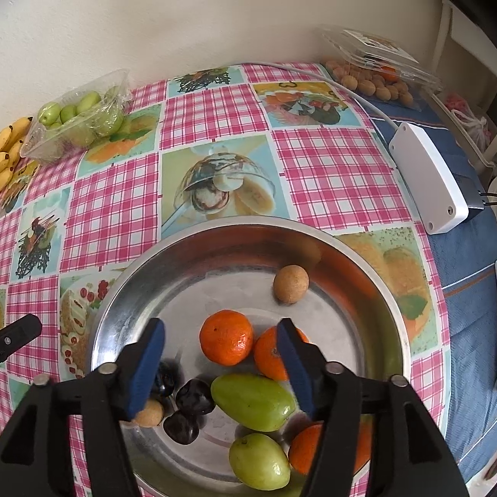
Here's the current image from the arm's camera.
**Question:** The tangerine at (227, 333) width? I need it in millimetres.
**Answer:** Side to side, the width of the tangerine at (227, 333) is about 35mm.

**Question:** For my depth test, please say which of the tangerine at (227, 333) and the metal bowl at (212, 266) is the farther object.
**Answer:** Out of the tangerine at (227, 333) and the metal bowl at (212, 266), the one further from the camera is the metal bowl.

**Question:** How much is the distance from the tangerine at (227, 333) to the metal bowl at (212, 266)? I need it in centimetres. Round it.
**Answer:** The estimated distance from the metal bowl at (212, 266) to the tangerine at (227, 333) is 6cm.

